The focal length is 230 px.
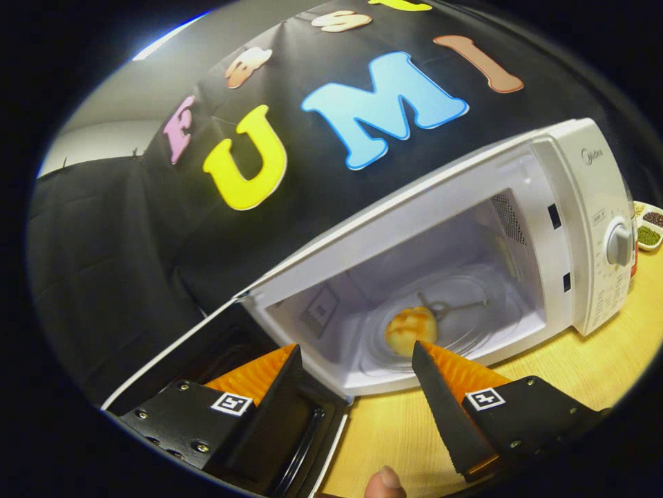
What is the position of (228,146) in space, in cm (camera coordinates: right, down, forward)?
(-34.0, -37.6, 60.3)

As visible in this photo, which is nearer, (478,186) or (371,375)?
(478,186)

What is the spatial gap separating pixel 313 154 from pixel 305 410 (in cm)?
58.3

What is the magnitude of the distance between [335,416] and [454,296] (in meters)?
0.25

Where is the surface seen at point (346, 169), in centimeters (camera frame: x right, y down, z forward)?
(3.1, -21.8, 51.4)

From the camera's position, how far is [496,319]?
19.8 centimetres

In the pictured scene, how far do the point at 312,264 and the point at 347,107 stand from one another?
0.50 m

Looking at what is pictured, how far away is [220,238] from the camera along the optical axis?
2.292 feet

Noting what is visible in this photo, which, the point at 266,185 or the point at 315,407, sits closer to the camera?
the point at 315,407

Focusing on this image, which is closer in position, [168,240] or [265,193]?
[265,193]

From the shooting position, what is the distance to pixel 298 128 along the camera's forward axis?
0.51 meters

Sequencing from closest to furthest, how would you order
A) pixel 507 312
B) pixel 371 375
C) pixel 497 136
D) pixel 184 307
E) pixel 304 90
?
1. pixel 507 312
2. pixel 371 375
3. pixel 497 136
4. pixel 304 90
5. pixel 184 307

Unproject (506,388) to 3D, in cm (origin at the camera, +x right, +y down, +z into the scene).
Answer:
(7.0, 6.6, 5.4)

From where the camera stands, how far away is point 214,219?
2.254 ft

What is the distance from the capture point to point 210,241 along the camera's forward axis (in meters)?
0.72

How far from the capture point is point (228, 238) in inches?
27.11

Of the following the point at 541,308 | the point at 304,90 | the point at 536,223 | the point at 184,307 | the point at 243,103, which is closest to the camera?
the point at 536,223

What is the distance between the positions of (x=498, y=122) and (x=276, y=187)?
0.60m

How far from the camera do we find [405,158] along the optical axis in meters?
0.46

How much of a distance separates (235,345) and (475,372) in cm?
19.4

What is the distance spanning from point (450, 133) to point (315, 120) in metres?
0.33

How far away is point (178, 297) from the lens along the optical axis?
754mm

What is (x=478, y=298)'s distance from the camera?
0.824 ft
